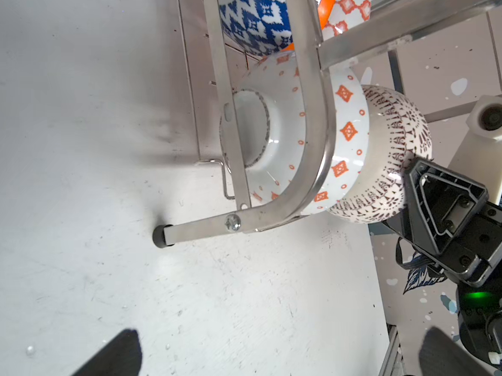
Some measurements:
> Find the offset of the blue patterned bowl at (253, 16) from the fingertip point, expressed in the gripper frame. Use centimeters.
1.5 to the left / 9.0 up / 16.7 forward
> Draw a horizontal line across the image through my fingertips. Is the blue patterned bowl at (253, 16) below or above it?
above
